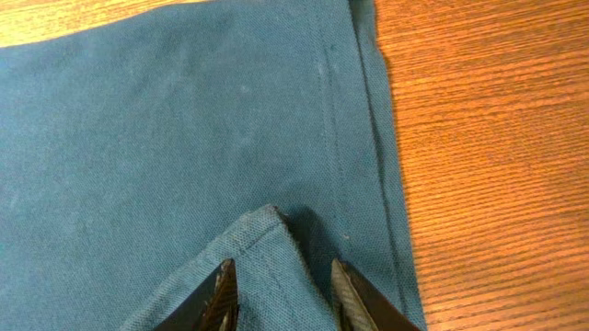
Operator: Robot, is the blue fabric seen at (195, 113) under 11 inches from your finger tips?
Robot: Yes
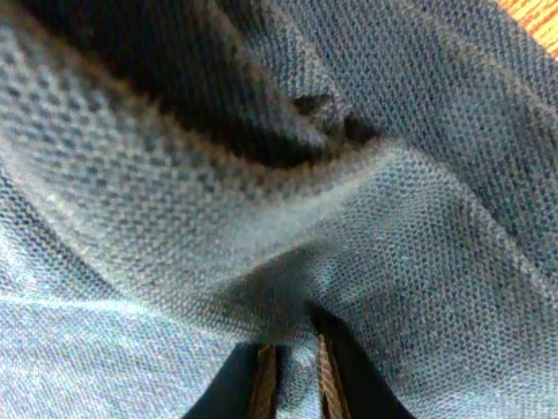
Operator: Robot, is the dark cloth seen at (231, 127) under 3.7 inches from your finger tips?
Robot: Yes
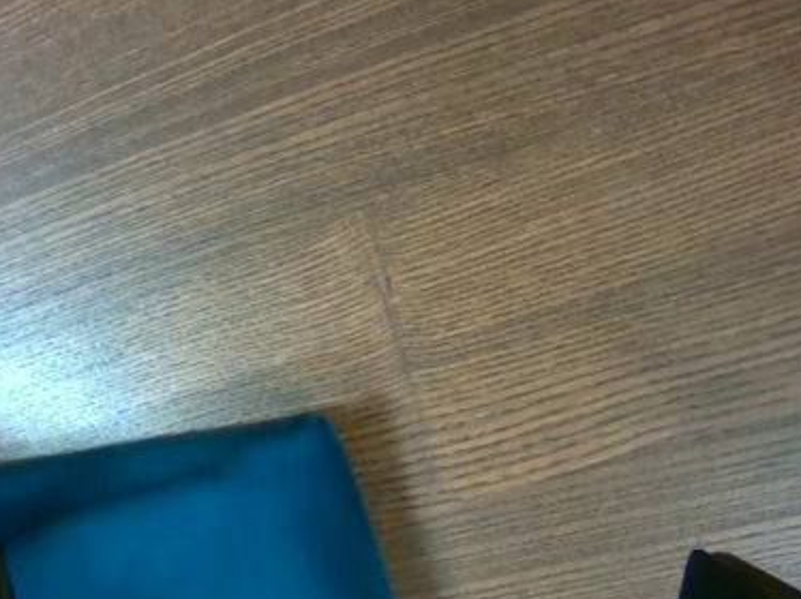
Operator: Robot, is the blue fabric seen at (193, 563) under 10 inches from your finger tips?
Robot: Yes
